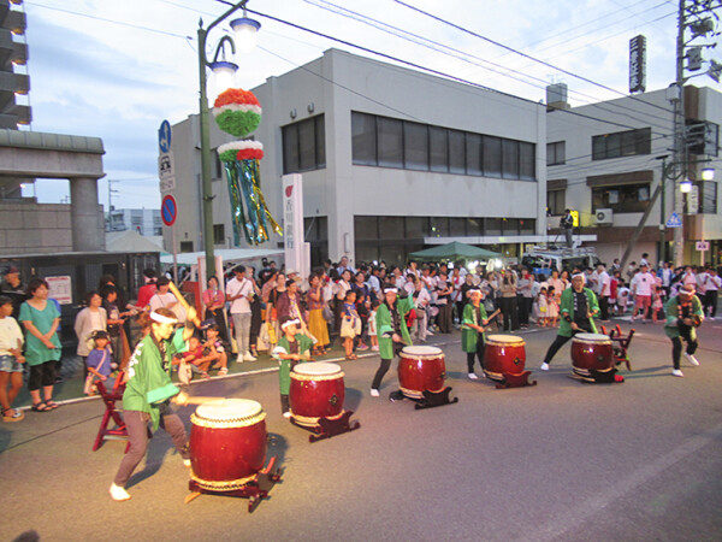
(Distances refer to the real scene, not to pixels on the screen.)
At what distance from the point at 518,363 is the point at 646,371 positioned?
10.3ft

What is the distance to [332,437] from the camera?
6199 millimetres

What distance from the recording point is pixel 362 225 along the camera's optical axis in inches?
795

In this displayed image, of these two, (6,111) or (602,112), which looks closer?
(6,111)

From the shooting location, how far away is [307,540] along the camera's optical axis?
3971 millimetres

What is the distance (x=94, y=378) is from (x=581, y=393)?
303 inches

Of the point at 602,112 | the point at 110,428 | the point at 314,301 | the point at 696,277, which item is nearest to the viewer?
the point at 110,428

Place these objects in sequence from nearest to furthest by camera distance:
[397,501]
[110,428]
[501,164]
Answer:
1. [397,501]
2. [110,428]
3. [501,164]

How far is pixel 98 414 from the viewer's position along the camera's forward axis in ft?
23.5

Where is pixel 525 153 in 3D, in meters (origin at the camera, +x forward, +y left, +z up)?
(27.08, -9.02, 6.44)

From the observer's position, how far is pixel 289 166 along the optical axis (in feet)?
70.2

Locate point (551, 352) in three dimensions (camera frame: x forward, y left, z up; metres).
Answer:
(9.62, -3.72, -1.58)

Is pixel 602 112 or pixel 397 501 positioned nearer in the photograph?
pixel 397 501

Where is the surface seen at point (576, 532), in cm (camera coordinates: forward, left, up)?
(405, -177, -215)

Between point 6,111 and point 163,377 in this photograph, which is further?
point 6,111

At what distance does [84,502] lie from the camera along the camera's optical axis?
4.59 meters

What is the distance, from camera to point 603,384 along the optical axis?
8.56 meters

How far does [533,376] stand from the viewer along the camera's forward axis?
9.27 meters

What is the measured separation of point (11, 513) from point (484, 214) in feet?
75.6

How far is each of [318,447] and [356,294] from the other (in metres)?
5.87

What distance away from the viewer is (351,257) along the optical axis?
1931 centimetres

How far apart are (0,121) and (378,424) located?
2854 cm

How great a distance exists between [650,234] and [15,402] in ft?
113
